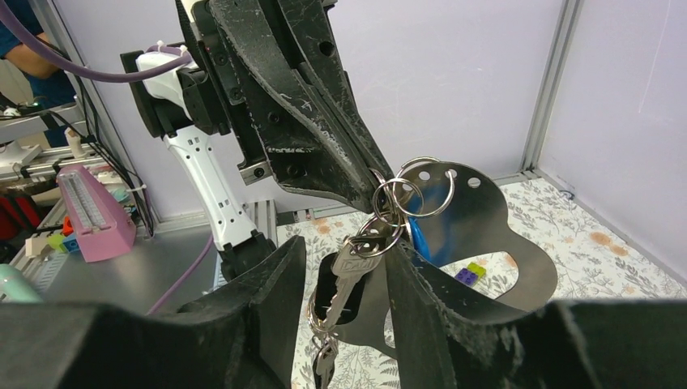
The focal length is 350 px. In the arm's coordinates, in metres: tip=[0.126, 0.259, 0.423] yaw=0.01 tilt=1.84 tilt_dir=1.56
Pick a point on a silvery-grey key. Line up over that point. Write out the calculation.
Silvery-grey key: at (352, 267)
Going straight down, the gripper lands at: (345, 246)
Gap right in the image ≈ 0.003 m
Gap up in the image ≈ -0.006 m
Image right, in the arm's axes = (cos(yaw), sin(yaw)) = (cos(0.01), sin(0.01)) = (1.000, 0.010)
Image up, in the arm's axes = (-sin(yaw), cos(yaw)) = (-0.010, 1.000)
Move = gap right × image right + gap up × image up = 0.003 × (1.000, 0.010) + (-0.006) × (-0.010, 1.000) = (0.003, -0.006) m
Target = tip + move = (0.126, 0.259) + (0.003, -0.006) = (0.129, 0.253) m
Distance to move = √(0.003² + (-0.006)²) = 0.007 m
Lined up before moving (within 0.02 m)? 0.007 < 0.02, so yes
